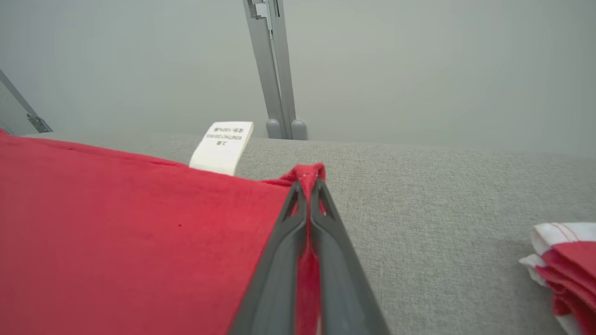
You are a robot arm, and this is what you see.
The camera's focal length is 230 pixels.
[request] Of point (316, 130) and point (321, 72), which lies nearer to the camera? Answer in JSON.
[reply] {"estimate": "point (321, 72)"}
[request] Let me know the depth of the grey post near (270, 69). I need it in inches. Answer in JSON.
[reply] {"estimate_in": 20.8}
